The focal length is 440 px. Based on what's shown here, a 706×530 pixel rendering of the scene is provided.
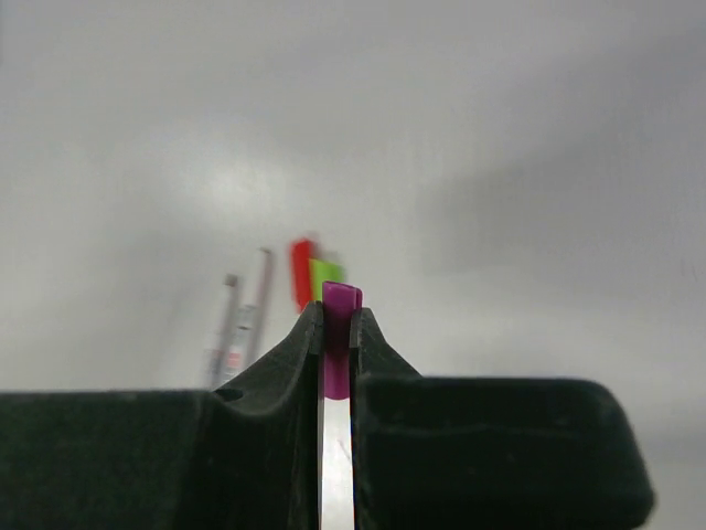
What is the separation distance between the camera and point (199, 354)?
26.4 cm

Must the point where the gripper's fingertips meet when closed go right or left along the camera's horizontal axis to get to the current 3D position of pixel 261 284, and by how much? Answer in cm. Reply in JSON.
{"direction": "left", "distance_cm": 5.5}

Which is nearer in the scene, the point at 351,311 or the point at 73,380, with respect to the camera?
the point at 351,311

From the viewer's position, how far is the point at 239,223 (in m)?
0.258

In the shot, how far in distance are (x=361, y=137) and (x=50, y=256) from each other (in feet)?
0.758

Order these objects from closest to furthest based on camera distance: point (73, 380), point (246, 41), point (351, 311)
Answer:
point (351, 311) < point (246, 41) < point (73, 380)

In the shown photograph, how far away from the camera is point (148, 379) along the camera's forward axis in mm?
273

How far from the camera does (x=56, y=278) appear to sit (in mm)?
294

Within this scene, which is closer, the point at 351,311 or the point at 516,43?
the point at 351,311

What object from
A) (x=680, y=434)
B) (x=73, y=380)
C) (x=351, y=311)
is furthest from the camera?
(x=73, y=380)

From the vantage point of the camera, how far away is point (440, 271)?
0.228m

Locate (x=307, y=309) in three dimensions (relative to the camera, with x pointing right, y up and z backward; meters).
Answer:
(-0.018, -0.016, -0.142)

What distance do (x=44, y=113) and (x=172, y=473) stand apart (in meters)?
0.354

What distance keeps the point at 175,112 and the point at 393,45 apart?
5.55 inches

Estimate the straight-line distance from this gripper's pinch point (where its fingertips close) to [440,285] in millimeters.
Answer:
90

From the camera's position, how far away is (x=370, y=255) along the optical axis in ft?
0.780

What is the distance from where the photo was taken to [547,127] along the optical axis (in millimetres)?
215

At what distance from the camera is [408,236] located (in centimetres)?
23.2

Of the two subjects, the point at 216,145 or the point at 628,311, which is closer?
the point at 628,311

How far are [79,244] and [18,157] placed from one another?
3.34 inches

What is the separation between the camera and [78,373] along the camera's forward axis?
287mm

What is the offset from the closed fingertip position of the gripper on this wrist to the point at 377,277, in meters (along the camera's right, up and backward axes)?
(0.012, 0.008, -0.087)

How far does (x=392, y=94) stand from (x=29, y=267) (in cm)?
27.5

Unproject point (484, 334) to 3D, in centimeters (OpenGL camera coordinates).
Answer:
(6.3, -3.7, -22.2)

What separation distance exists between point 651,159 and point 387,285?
0.141 m

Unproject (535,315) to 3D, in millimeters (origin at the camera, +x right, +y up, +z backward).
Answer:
(87, -27, -215)

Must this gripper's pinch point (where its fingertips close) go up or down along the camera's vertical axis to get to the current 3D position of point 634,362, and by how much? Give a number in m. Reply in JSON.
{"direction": "down", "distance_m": 0.031}
